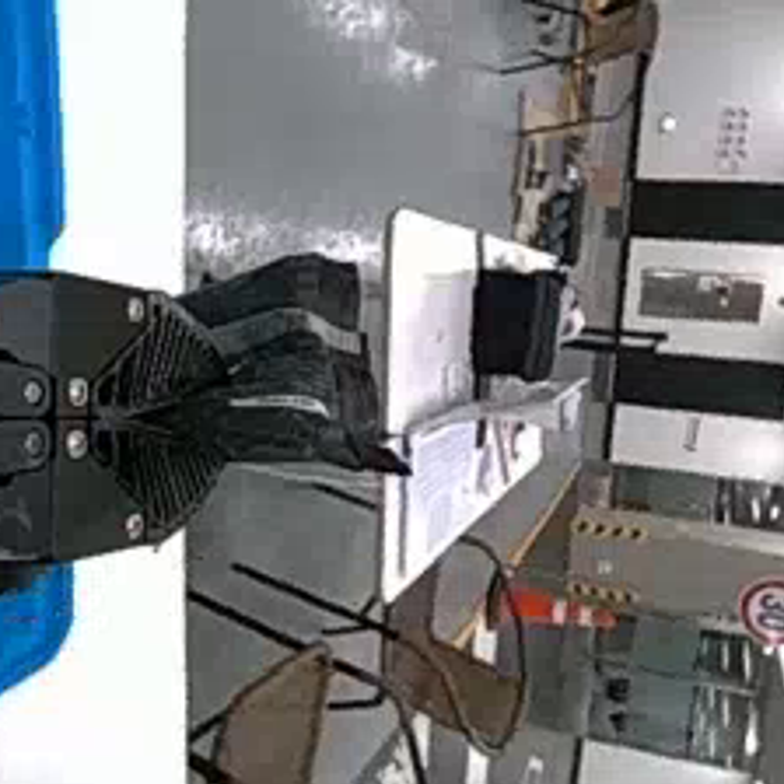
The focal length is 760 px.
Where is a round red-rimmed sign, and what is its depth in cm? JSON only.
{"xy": [778, 614], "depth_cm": 486.8}
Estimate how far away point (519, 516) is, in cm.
602.0
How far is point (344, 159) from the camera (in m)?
2.479
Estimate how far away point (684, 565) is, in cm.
765.9
